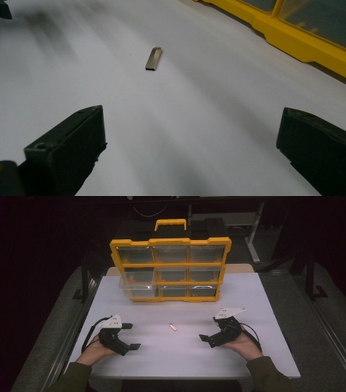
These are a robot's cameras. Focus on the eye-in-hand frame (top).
Is it the surface at (258, 61) or the surface at (134, 185) that's farther from the camera? Of the pair the surface at (258, 61) and the surface at (134, 185), the one farther out is the surface at (258, 61).
Between the surface at (142, 79) and the organizer located at (301, 40), what's the distance? Round it. The distance of the surface at (142, 79) from the organizer located at (301, 40) is about 18 centimetres.
Which of the organizer located at (301, 40) and the surface at (112, 56) is at the greater distance from the camera? Checking the organizer located at (301, 40) against the surface at (112, 56), the farther from the camera turns out to be the surface at (112, 56).
Find the distance between the surface at (207, 45) and the camera. Round it. The depth of the surface at (207, 45) is 23 centimetres.
